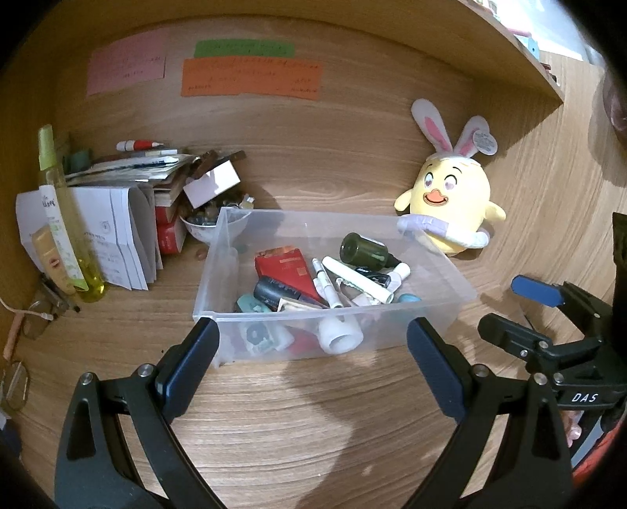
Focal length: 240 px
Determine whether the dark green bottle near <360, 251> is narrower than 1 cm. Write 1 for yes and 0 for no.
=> 0
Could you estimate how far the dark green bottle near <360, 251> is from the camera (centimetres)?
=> 29.2 cm
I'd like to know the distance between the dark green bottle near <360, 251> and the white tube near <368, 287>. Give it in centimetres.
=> 5.0 cm
